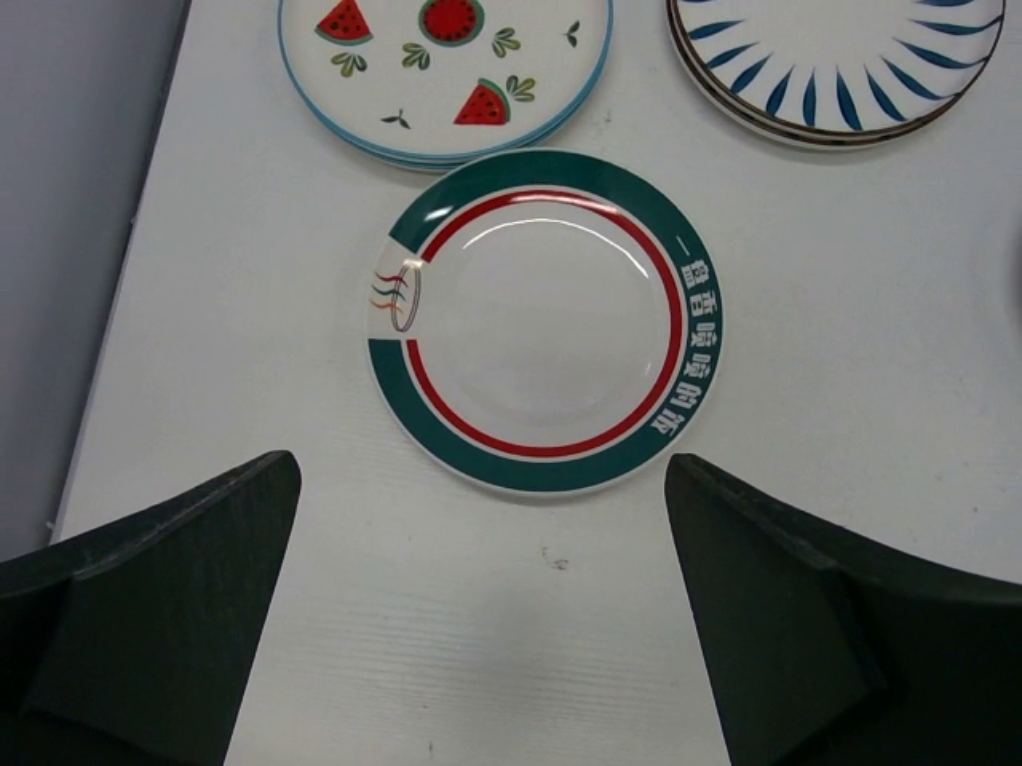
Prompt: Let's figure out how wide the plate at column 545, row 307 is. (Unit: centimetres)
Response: around 19.7 centimetres

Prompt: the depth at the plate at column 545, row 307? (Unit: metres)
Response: around 0.367 metres

